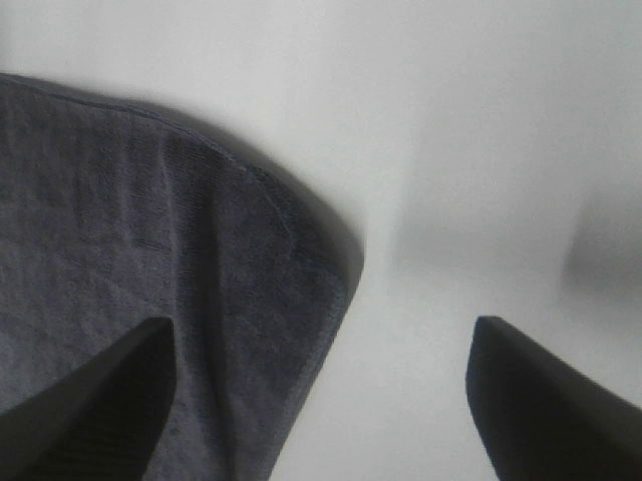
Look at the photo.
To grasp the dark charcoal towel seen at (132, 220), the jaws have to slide left.
